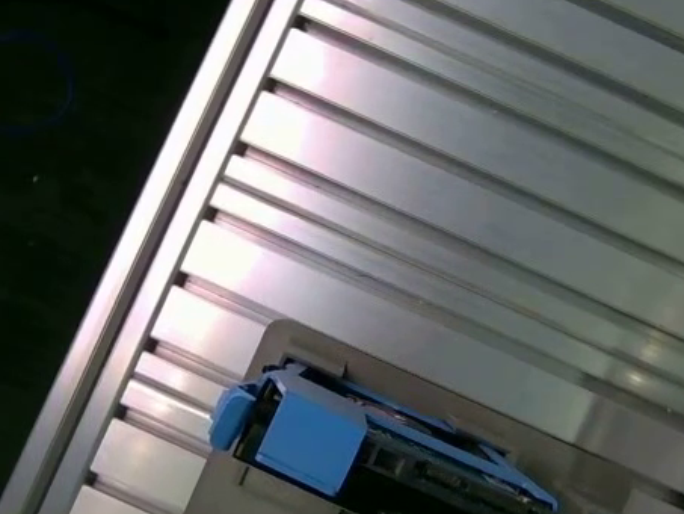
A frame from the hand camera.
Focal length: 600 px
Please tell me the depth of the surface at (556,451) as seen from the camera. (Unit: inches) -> ~12.3 inches
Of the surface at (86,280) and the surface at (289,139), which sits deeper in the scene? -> the surface at (86,280)
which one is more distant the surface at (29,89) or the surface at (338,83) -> the surface at (29,89)
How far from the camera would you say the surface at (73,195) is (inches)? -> ~47.2 inches
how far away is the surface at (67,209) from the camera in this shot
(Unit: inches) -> ~47.1 inches
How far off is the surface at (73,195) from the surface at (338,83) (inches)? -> ~39.4 inches
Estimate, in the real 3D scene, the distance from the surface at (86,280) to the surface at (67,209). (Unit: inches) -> ~5.7 inches
